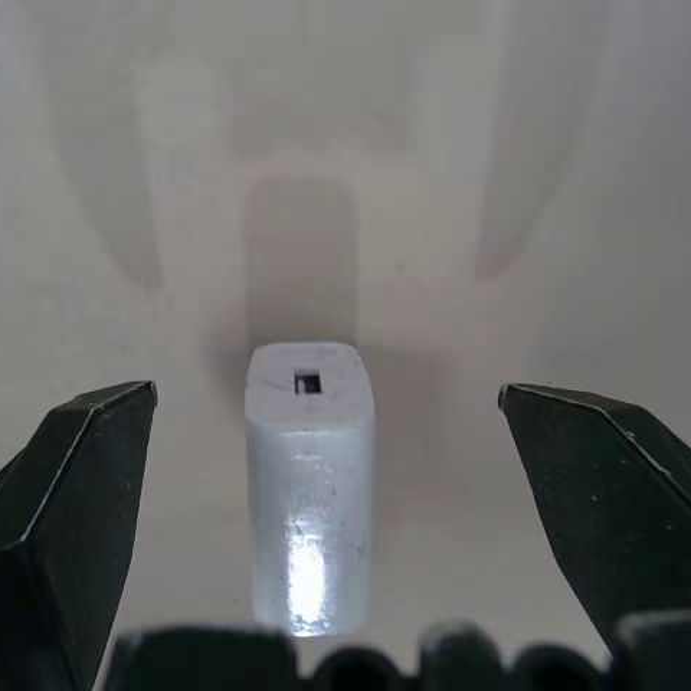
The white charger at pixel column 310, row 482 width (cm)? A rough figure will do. roughly 2 centimetres
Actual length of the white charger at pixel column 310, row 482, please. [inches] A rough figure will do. Roughly 2 inches at its longest.
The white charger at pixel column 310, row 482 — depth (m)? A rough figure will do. Maybe 0.10 metres.
